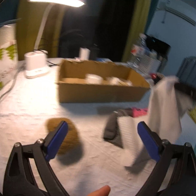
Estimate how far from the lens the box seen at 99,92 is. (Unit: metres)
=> 0.211 m.
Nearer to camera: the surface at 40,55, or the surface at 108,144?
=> The surface at 108,144.
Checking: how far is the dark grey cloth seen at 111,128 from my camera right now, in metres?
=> 0.179 m.
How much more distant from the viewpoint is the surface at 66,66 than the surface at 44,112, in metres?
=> 0.081 m.
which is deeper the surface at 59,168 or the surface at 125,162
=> The surface at 125,162.
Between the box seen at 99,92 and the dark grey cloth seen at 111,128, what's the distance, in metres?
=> 0.085 m.
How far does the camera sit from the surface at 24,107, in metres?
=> 0.175 m.
